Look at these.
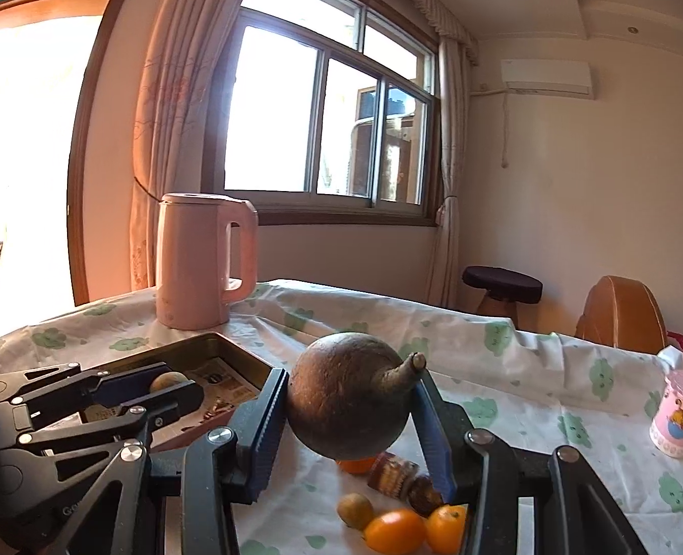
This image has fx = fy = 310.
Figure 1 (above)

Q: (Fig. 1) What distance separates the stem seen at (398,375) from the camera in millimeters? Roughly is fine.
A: Approximately 90 millimetres.
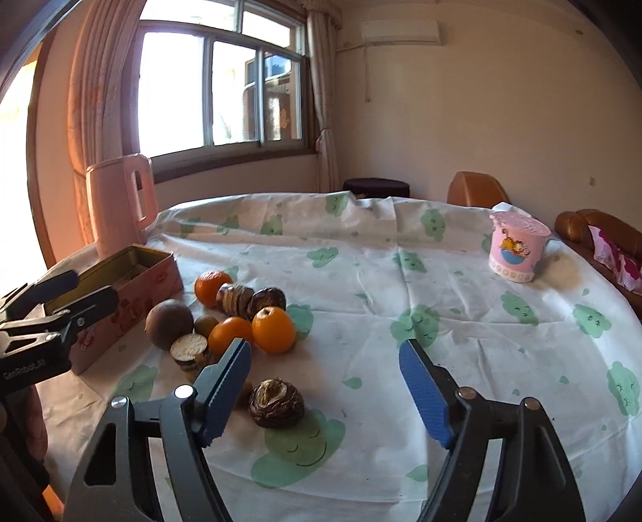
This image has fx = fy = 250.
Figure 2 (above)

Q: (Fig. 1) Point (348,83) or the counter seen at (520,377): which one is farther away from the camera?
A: Point (348,83) sits farther back.
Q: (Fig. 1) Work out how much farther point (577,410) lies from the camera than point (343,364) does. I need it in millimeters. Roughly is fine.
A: Roughly 188 millimetres farther from the camera.
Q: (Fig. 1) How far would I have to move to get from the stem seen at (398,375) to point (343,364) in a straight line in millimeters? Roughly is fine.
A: About 19 millimetres, straight-line.
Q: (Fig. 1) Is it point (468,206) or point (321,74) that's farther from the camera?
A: Point (468,206) lies farther out.
